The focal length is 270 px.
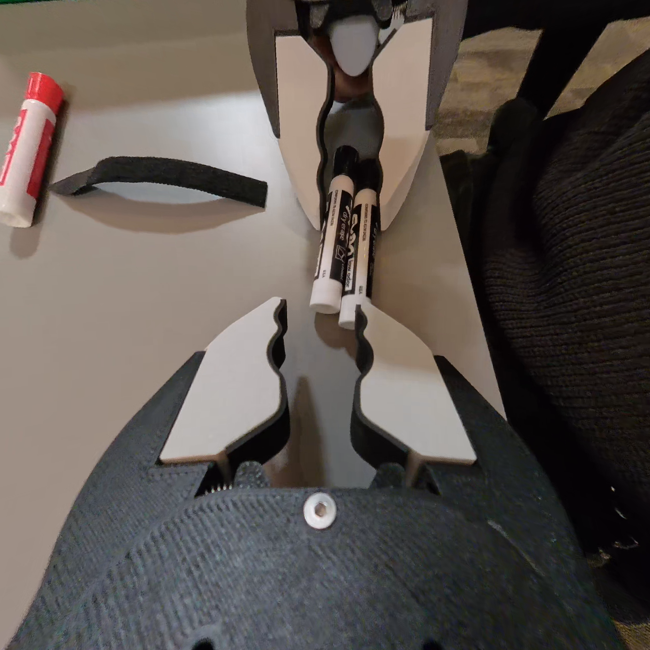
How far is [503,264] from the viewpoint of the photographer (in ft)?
0.67

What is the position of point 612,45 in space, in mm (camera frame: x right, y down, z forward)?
(1399, -1359, 1325)

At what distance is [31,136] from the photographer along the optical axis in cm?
18.4

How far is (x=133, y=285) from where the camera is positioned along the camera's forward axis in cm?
17.4

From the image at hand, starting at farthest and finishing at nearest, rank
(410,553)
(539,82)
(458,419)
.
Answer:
(539,82)
(458,419)
(410,553)

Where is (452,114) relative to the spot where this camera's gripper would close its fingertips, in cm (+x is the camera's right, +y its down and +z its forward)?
(55.2, -89.6, 102.9)

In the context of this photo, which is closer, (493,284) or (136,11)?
(493,284)

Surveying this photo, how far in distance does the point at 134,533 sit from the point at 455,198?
30.9 cm

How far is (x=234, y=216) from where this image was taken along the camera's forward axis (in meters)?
0.19

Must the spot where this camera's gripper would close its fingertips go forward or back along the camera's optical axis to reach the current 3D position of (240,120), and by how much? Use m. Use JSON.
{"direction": "forward", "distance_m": 0.068}

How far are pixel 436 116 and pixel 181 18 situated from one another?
49.93 inches

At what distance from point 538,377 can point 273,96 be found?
0.22m

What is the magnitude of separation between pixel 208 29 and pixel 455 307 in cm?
31.6

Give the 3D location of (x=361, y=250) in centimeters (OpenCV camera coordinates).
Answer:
(2.2, -4.5, 16.4)

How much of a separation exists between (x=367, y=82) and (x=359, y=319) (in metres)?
0.16

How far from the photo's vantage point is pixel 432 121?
13.7 cm

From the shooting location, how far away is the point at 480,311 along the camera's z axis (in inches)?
8.15

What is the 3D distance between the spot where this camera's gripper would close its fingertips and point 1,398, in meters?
0.19

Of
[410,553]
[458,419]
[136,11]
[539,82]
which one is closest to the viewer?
[410,553]

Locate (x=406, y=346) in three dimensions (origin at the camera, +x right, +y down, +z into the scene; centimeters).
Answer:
(2.9, 0.8, 9.7)

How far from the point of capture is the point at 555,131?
232mm

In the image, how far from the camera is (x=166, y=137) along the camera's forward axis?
0.677 feet

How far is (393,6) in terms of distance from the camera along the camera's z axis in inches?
4.98

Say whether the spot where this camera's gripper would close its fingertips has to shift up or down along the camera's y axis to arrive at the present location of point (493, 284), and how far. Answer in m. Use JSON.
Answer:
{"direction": "up", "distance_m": 0.021}

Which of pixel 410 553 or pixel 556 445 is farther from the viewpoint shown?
pixel 556 445

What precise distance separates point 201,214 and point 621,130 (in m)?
0.27

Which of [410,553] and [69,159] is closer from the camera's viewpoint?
[410,553]
